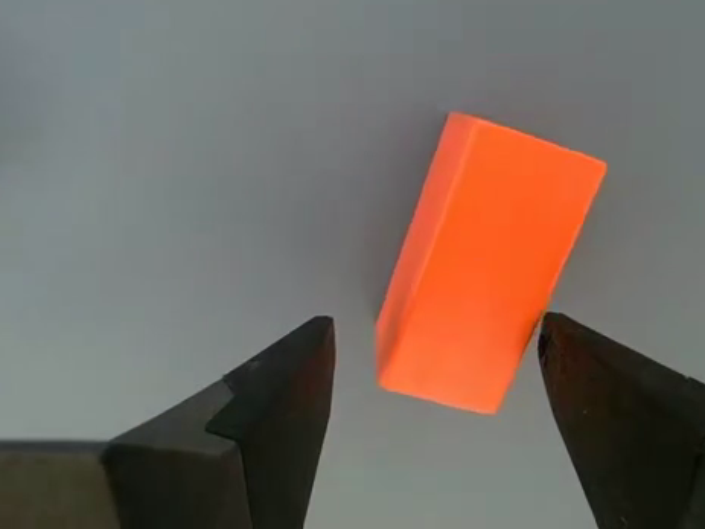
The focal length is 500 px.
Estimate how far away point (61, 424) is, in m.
0.15
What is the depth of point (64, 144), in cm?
12.5
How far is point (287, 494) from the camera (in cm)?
7.7
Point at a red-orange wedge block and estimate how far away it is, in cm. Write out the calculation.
Pixel: (512, 186)
Opposite edges: (436, 401), (529, 136)
Size in the image = sqrt((529 - 436)**2 + (401 - 136)**2) = 281 px
Real size ~ 6.1 cm
Distance from the camera = focal length * real size / size in the image = 500 * 6.1 / 281 = 10.9 cm
